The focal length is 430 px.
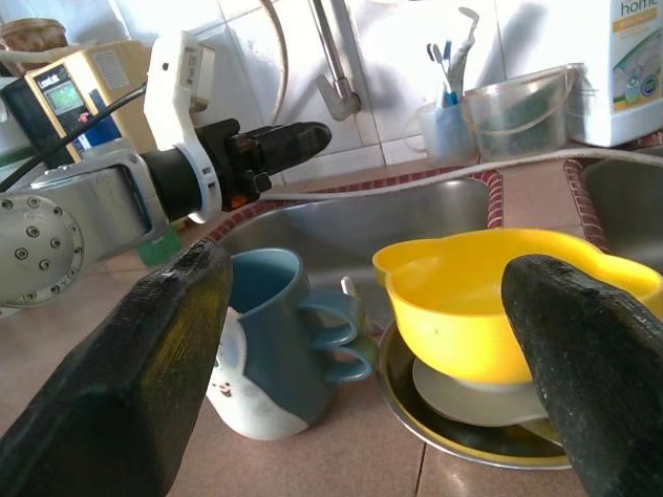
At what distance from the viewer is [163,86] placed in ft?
0.839

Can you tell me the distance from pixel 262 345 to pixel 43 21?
0.796 m

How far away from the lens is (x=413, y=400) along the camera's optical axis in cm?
22.9

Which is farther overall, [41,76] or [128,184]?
[41,76]

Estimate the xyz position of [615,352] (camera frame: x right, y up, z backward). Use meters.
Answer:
(0.043, -0.016, -0.063)

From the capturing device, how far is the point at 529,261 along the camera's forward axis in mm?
94

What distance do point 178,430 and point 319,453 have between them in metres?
0.186

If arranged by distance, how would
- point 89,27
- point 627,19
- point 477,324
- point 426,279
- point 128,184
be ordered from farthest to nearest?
point 89,27, point 627,19, point 426,279, point 128,184, point 477,324

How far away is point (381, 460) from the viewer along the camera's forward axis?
8.70 inches

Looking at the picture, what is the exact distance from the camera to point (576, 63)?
46.6 centimetres

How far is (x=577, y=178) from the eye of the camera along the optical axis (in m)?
0.438

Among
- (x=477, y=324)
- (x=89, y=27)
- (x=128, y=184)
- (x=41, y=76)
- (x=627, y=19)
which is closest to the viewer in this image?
(x=477, y=324)

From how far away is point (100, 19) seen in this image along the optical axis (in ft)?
2.371

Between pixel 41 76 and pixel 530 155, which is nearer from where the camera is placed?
pixel 530 155

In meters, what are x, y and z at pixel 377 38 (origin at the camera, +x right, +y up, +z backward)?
(0.064, 0.296, -0.588)

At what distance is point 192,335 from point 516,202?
420mm

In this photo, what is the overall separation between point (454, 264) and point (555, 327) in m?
0.195

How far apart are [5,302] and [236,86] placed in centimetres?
58.3

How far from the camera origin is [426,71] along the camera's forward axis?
590 mm

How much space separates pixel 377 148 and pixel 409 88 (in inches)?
4.10

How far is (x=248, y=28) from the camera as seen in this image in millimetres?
642

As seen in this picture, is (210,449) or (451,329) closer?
(451,329)

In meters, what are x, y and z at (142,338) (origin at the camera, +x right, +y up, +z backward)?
(-0.027, -0.013, -0.061)
